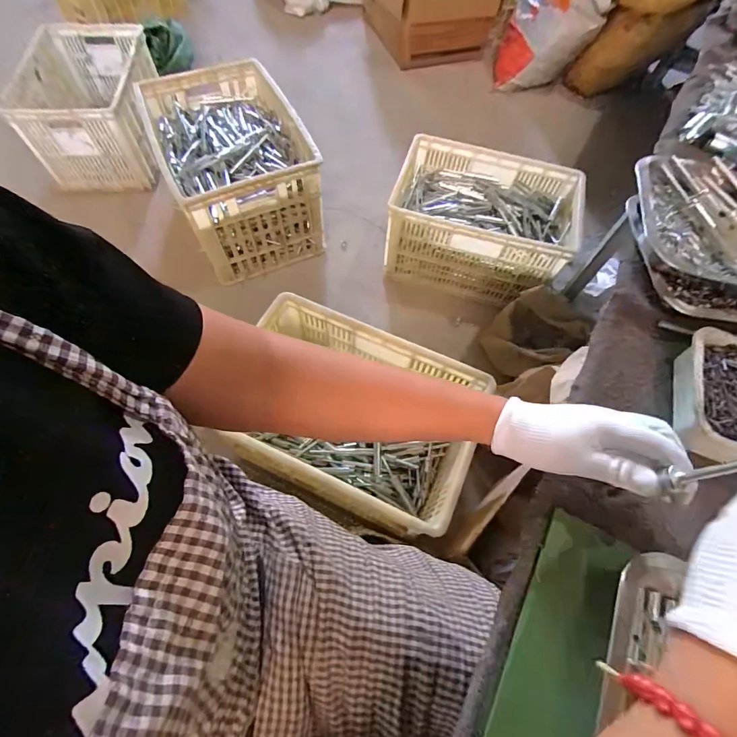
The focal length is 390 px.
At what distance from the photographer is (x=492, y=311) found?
104.7cm

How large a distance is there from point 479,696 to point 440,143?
1.164 meters

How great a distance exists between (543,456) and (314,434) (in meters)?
0.196

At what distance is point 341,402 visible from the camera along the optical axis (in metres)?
0.344

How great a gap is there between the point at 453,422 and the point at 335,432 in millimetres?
105

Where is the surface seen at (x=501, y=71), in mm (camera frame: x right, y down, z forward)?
(554, -1238, 1621)

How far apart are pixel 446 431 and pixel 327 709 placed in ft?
1.008

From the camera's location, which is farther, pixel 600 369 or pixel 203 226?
pixel 203 226

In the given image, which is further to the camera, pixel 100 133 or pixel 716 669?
pixel 100 133

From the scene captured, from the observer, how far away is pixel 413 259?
1062 millimetres

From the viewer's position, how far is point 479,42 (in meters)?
1.591

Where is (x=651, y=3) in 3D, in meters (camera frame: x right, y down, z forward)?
(0.953, -1.228, 1.310)

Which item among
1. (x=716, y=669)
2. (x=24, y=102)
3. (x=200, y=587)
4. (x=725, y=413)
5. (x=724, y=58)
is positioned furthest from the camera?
(x=24, y=102)

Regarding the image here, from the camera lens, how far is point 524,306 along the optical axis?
3.178ft

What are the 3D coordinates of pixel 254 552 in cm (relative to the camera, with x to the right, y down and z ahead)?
(-11.9, 19.2, 40.8)

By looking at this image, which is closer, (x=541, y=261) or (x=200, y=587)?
(x=200, y=587)

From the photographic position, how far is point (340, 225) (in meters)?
1.241

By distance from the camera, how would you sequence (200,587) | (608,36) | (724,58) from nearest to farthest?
(200,587)
(724,58)
(608,36)

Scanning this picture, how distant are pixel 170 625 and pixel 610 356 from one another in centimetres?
45.0

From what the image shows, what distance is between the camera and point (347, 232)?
1.240 m

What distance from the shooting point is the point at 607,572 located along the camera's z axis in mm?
312

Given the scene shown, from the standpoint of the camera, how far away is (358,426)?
34.7 cm

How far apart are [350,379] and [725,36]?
1000 mm
